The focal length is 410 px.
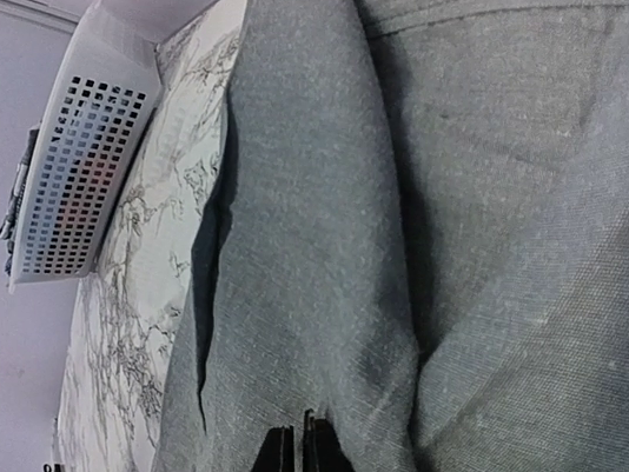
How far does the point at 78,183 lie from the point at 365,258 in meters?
0.38

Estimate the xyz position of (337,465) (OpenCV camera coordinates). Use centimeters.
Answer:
(0.5, 4.8, 7.6)

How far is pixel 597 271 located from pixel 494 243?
0.03 meters

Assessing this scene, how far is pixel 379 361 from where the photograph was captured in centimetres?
9.1

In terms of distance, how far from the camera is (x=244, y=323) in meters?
0.14

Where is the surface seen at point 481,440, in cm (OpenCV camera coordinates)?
(3.6, 4.3, 7.3)

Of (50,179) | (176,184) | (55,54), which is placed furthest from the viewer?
(55,54)

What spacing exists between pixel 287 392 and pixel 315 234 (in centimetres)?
4.9

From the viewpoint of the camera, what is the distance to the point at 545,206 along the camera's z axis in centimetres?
7.6

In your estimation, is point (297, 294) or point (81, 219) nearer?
point (297, 294)

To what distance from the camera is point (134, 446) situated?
0.23 m

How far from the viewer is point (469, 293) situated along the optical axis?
0.09 meters

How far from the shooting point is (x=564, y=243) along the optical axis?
0.229 feet

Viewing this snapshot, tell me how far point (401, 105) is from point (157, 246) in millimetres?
215

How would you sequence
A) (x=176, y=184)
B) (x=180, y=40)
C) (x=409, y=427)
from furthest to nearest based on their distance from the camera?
(x=180, y=40) > (x=176, y=184) > (x=409, y=427)

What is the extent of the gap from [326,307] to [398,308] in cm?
2.3

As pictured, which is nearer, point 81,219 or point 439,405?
point 439,405

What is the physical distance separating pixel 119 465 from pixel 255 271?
237 mm

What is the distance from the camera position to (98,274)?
1.441 ft

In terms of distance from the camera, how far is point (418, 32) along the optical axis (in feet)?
0.35

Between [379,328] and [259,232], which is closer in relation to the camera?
[379,328]

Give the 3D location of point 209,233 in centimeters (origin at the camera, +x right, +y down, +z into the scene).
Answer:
(-4.6, -0.1, 17.2)

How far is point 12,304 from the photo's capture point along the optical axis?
57.8 cm
